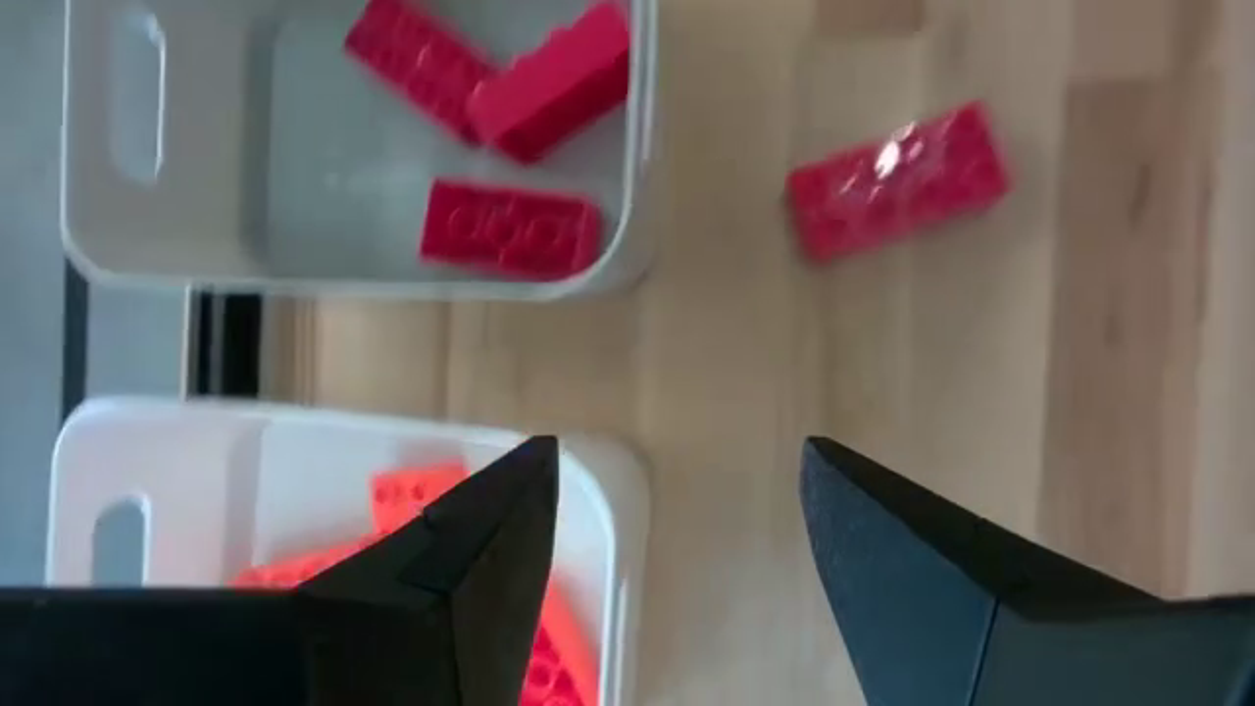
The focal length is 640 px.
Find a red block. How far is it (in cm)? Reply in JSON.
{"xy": [912, 179], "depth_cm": 20.1}
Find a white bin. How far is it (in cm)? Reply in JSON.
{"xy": [255, 163], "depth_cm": 27.0}
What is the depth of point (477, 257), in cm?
23.3
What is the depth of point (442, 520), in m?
0.073
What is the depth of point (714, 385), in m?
0.236
